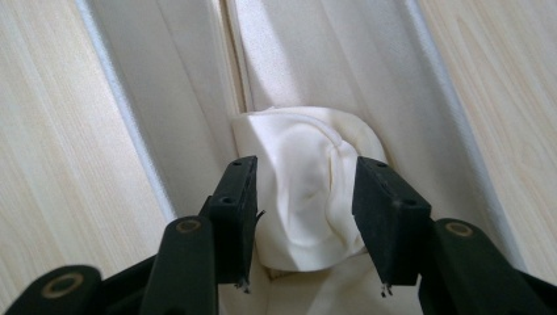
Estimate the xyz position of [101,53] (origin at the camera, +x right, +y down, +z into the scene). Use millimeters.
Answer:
(-57, -34, 92)

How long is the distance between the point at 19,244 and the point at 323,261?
0.215 m

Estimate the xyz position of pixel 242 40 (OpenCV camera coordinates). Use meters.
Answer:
(-0.023, -0.076, 0.186)

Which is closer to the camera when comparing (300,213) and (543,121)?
(300,213)

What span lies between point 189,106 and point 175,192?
0.085 metres

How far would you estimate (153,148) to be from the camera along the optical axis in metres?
0.094

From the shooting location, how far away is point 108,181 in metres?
0.198

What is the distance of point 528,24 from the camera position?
0.188m

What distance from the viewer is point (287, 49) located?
0.184 metres

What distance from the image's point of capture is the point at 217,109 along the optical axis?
18.5 cm

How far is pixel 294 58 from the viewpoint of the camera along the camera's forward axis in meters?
0.184

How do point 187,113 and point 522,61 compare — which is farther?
point 522,61

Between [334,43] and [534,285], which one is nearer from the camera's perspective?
[534,285]

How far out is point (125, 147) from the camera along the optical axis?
0.198 meters

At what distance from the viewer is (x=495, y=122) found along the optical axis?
189 mm

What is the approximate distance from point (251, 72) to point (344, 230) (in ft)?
0.373

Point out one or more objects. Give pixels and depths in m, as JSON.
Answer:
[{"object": "pale cloth", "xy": [309, 190], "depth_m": 0.141}]

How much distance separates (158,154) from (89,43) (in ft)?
0.517
